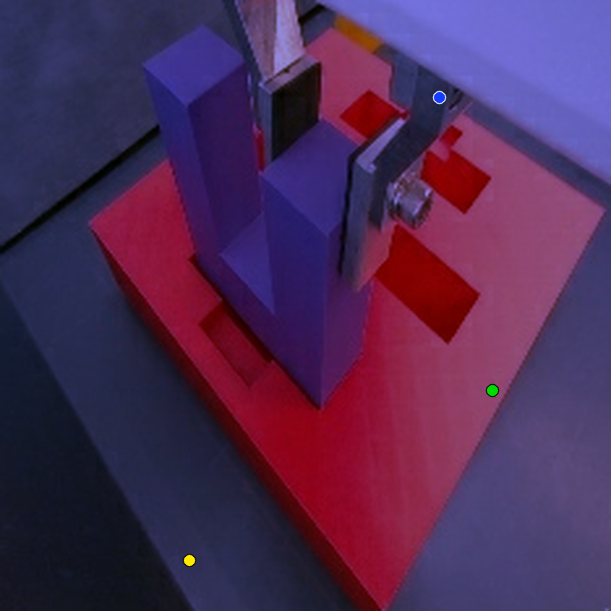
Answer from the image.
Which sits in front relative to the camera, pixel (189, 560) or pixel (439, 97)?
pixel (439, 97)

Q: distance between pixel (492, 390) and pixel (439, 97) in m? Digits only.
0.140

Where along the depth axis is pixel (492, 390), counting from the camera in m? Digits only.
0.204

